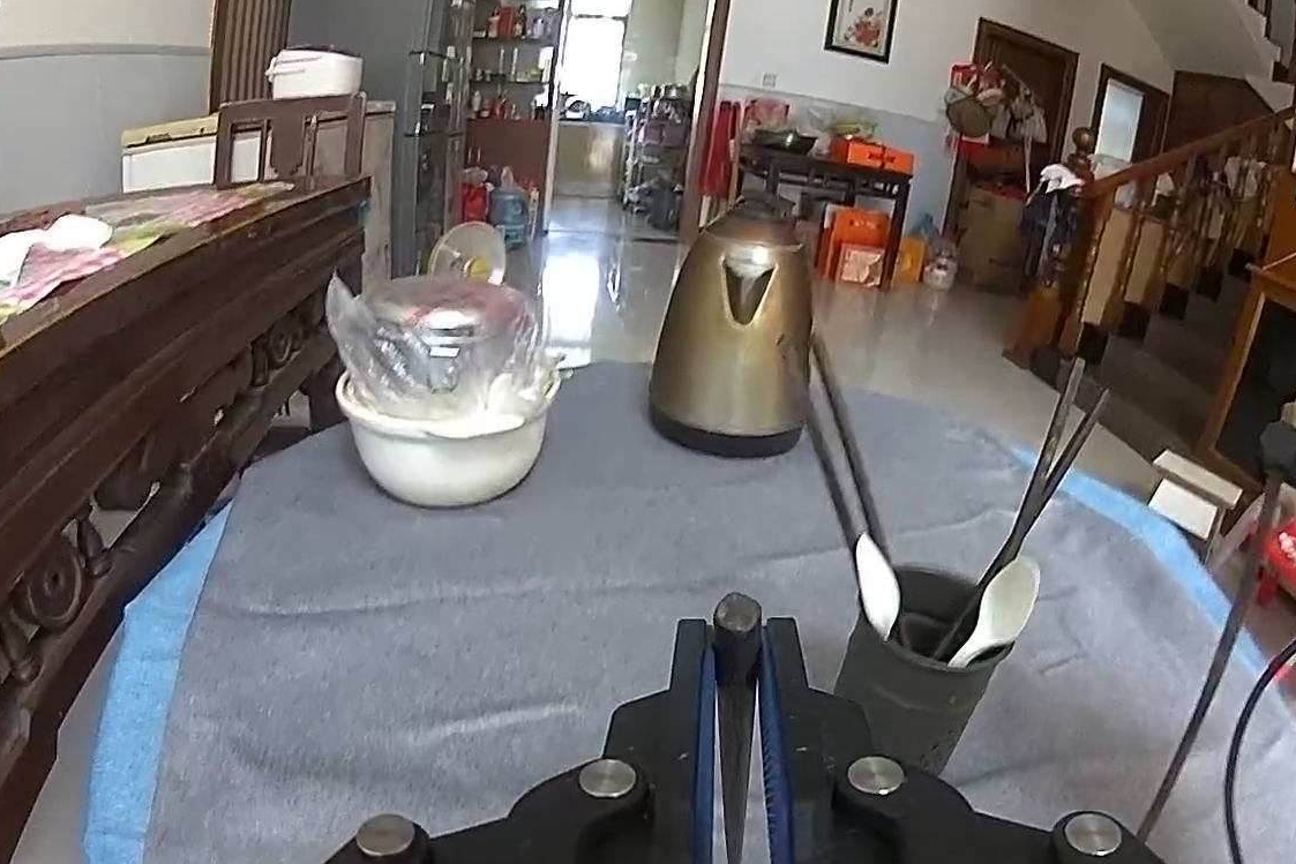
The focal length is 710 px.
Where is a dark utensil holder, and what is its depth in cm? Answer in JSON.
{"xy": [914, 704], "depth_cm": 28.0}
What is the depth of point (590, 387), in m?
0.693
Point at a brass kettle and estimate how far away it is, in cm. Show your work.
Position in the image: (735, 329)
Opposite edges: (722, 454), (743, 199)
Size in the image = sqrt((743 - 722)**2 + (454 - 199)**2) = 256 px
Physical size ~ 21.5 cm
Depth = focal length * physical size / size in the image = 710 * 21.5 / 256 = 59.6 cm
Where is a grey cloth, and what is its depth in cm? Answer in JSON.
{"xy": [376, 652], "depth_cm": 34.0}
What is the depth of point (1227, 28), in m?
3.123
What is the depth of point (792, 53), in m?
3.672
